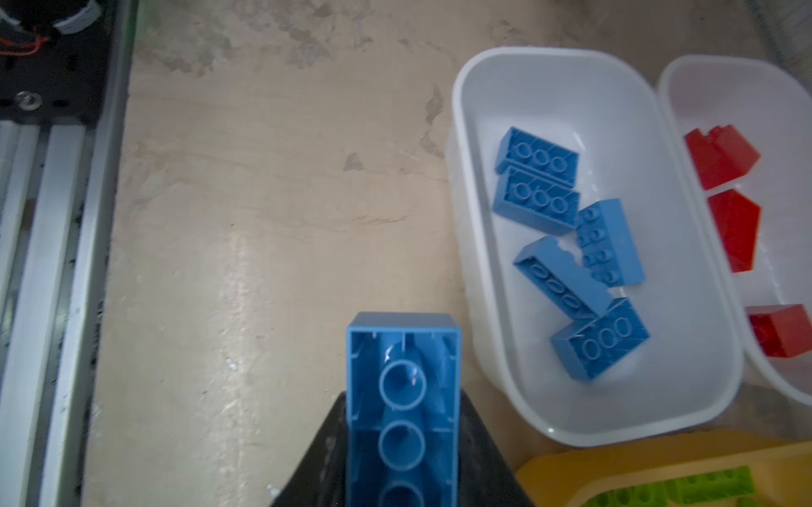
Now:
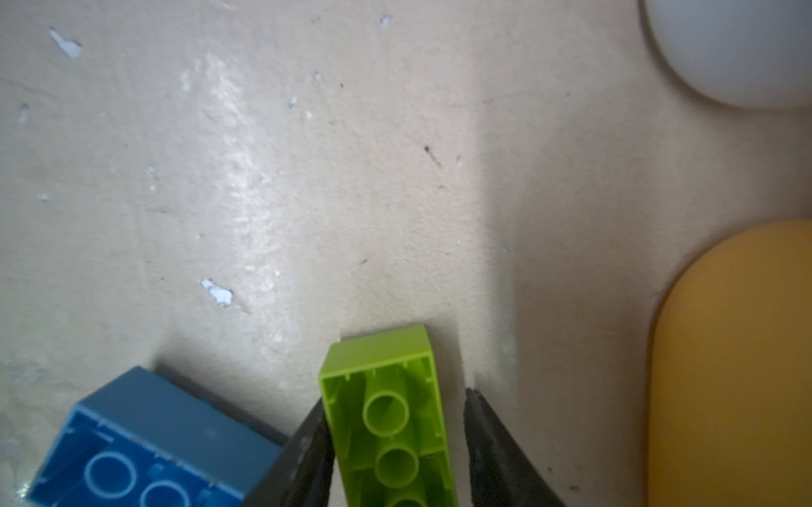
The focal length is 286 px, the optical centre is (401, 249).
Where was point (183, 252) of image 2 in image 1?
[261, 467]
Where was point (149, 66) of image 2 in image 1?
[265, 374]
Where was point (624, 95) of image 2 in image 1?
[473, 386]
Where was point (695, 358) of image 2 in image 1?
out of view
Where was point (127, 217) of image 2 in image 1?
[237, 448]
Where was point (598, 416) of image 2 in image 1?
out of view
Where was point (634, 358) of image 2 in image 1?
out of view
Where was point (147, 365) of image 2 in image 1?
out of view
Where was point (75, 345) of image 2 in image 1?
out of view
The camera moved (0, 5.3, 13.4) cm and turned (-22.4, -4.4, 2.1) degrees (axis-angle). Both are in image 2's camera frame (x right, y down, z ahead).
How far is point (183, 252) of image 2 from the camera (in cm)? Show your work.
Match in image 1: (261, 467)
Lens distortion: small, but non-square pixels can throw off triangulation
Estimated depth ≈ 9.3 cm
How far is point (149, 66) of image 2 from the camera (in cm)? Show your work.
Match in image 1: (265, 374)
Lens distortion: small, but non-square pixels can throw off triangulation
Estimated depth ≈ 8.6 cm
